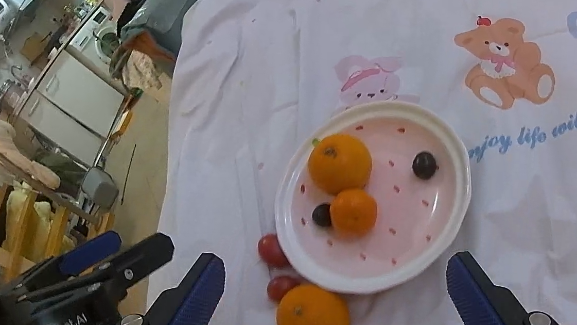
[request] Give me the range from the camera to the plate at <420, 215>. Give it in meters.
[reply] 0.284 m
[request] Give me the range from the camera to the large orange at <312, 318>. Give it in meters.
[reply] 0.239 m
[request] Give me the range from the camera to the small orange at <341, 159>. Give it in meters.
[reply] 0.295 m
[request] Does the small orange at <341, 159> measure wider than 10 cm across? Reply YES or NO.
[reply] NO
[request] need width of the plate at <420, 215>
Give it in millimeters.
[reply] 197 mm
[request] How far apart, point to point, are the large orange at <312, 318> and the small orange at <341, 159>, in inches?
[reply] 5.6 in
